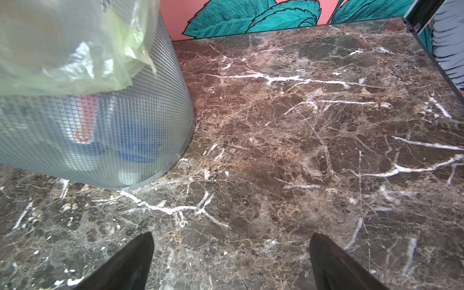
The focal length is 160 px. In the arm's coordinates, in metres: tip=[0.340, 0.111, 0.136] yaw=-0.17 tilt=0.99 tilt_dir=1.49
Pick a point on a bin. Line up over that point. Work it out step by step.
Bin: pixel (113, 140)
Spot straight below the gripper: (241, 245)
Error right in the picture ≈ -0.123 m
Error up in the picture ≈ 0.089 m
Picture right, in the arm's axes = (cos(yaw), sin(yaw)) = (cos(-0.17), sin(-0.17)) = (0.986, -0.169)
Picture up, in the arm's axes = (-sin(yaw), cos(yaw)) = (0.169, 0.986)
Move = error right × picture right + error up × picture up = -0.123 × (0.986, -0.169) + 0.089 × (0.169, 0.986) = (-0.106, 0.109) m
New position = tip + move = (0.340, 0.111) + (-0.106, 0.109) = (0.234, 0.220) m
Distance to move = √((-0.106)² + 0.109²) = 0.152 m
Lined up before moving (within 0.02 m)? 0.152 ≥ 0.02, so no
